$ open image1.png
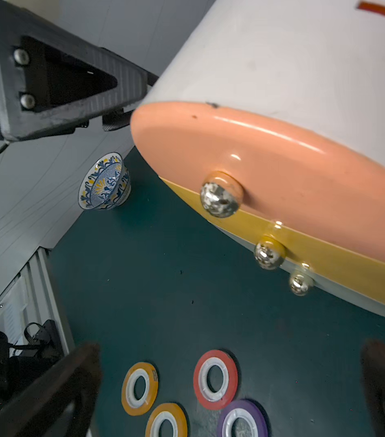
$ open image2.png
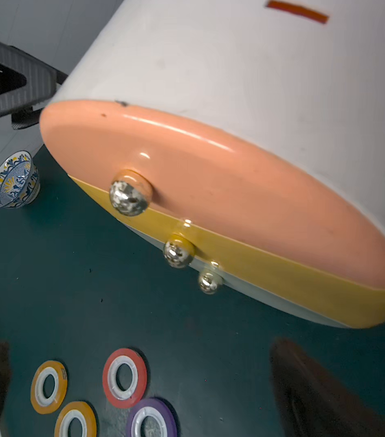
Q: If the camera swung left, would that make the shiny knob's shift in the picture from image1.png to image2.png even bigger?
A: no
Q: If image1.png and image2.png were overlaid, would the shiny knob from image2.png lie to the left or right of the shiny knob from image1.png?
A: left
